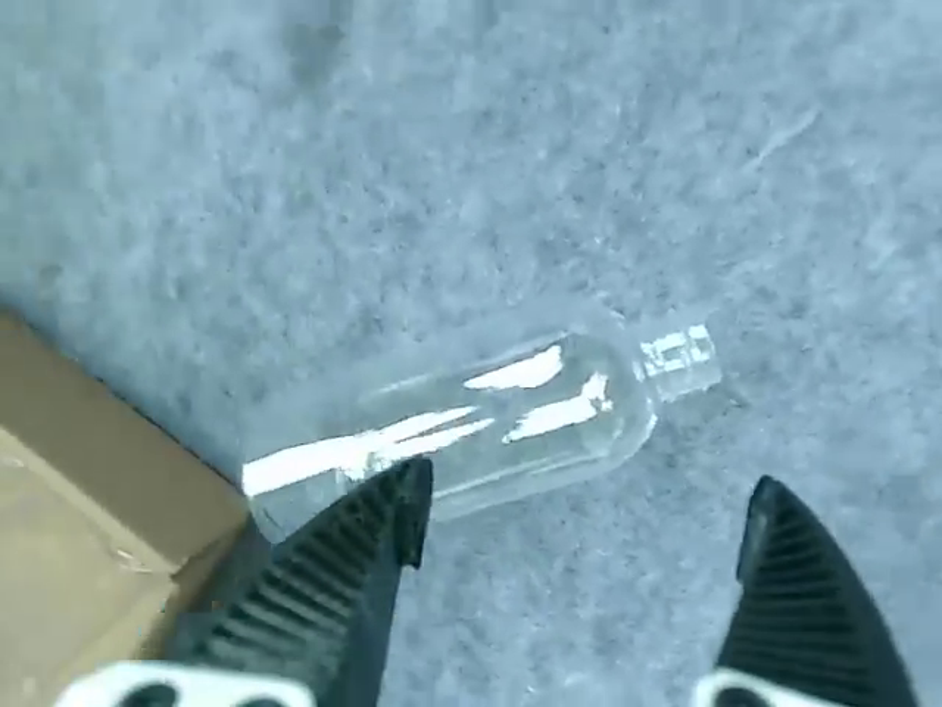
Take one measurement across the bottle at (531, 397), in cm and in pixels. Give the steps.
Physical size ≈ 14.0 cm
Endpoints: (243, 489), (712, 341)
Apparent size = √((712 - 243)² + (489 - 341)²) = 492 px
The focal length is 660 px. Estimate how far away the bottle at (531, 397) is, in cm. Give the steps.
Depth = focal length × physical size / apparent size = 660 × 14.0 / 492 = 18.8 cm
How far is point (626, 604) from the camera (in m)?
0.18
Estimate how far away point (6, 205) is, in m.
0.19
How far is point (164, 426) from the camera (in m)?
0.20
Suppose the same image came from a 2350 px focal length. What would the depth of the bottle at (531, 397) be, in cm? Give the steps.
Depth = focal length × physical size / apparent size = 2350 × 14.0 / 492 = 66.9 cm
